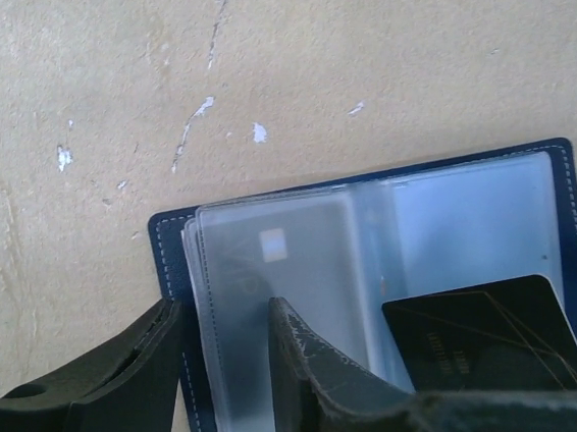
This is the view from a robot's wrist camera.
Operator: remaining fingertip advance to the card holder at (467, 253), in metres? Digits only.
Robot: 0.018
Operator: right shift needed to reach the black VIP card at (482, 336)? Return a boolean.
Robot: True
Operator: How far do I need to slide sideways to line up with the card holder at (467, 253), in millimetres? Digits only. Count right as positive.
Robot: 86
